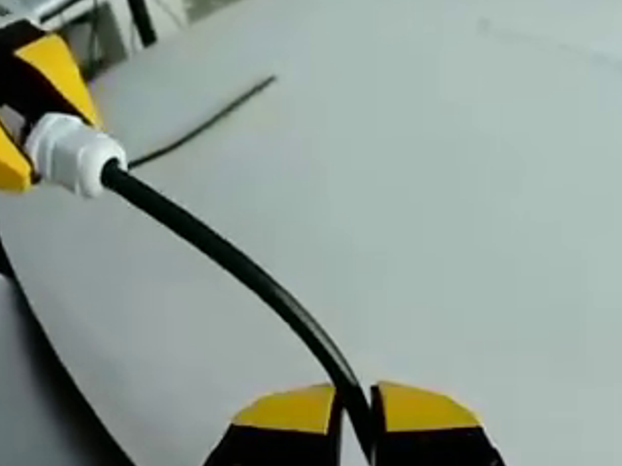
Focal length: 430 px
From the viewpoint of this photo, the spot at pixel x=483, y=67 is 16.3 in away.
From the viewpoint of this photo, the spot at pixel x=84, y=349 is 10.2 in away.
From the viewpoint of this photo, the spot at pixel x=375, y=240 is 11.1 in away.
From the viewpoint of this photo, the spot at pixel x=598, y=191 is 10.6 in away.
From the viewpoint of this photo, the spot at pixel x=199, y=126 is 16.3 in away.
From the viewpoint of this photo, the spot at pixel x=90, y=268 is 12.1 in away.
